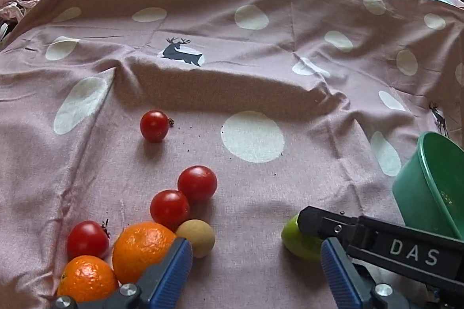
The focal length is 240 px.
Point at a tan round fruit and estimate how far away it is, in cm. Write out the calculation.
Pixel: (197, 238)
Opposite edges: (185, 221), (210, 251)
Span in the image = sqrt((210 - 185)^2 + (251 - 221)^2) = 39 px
True span ≈ 2.6 cm
Depth = focal length * true span / span in the image = 240 * 2.6 / 39 = 16.0 cm
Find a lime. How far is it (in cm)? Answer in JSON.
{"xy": [299, 243], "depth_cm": 16.4}
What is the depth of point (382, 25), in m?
0.46
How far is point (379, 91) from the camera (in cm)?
41.9
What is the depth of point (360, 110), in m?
0.28
